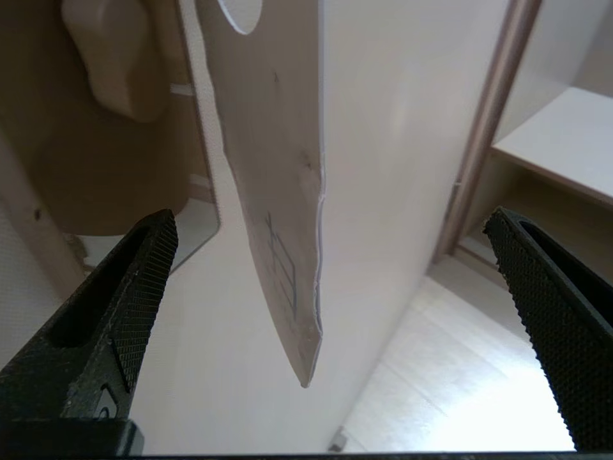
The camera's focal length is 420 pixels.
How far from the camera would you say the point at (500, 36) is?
about 83.7cm

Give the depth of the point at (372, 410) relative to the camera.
about 99.1cm

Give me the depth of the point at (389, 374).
about 105.9cm

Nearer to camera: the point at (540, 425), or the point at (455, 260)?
the point at (540, 425)

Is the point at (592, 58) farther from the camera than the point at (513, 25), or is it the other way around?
the point at (592, 58)

